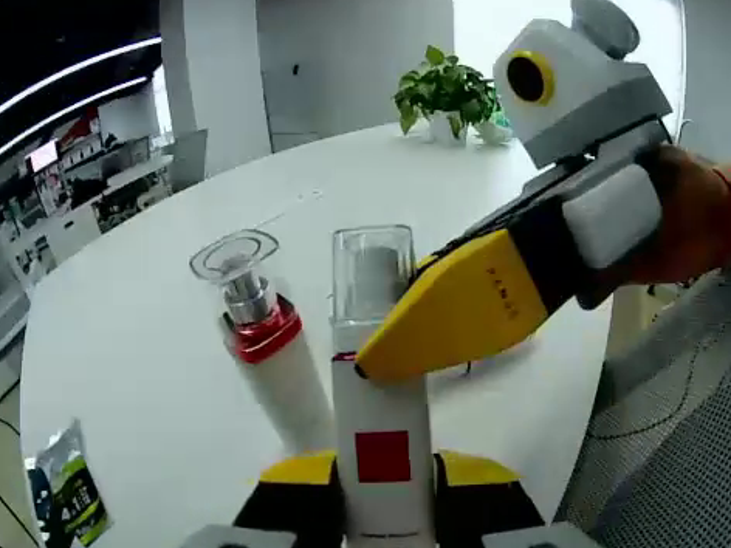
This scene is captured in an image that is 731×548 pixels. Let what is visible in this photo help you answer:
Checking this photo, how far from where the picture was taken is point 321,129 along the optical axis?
3.307 meters

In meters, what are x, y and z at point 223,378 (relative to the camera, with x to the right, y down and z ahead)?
(-0.142, 0.099, 0.290)

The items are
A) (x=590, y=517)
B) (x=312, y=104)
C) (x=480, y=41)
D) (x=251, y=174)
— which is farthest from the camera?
(x=312, y=104)

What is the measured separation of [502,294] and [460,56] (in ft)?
9.294

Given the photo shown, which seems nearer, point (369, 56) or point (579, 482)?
point (579, 482)

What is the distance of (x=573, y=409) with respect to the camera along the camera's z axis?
0.708 feet

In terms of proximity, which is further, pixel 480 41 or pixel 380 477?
pixel 480 41

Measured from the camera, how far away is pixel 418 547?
2.81 inches

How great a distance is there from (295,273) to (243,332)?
29.6 centimetres

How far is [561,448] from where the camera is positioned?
0.624 feet

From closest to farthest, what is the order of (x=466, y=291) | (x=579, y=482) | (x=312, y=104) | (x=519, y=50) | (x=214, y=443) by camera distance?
(x=466, y=291) < (x=519, y=50) < (x=579, y=482) < (x=214, y=443) < (x=312, y=104)

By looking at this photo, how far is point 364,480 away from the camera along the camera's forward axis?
82mm

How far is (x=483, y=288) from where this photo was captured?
7.4cm

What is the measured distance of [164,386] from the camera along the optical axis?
0.284 m

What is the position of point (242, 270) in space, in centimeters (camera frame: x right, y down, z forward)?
(-5.3, -0.2, 13.3)

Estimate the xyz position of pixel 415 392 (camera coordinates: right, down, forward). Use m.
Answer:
(0.014, 0.033, 0.087)

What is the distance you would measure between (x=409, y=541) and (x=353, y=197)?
2.111 ft

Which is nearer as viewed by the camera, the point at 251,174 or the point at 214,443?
the point at 214,443

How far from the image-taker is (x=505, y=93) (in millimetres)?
134

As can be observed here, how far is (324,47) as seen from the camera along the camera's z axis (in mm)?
2783

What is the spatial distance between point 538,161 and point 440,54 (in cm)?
113.1

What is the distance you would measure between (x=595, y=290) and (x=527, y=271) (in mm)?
31

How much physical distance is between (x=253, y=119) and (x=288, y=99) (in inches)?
31.42
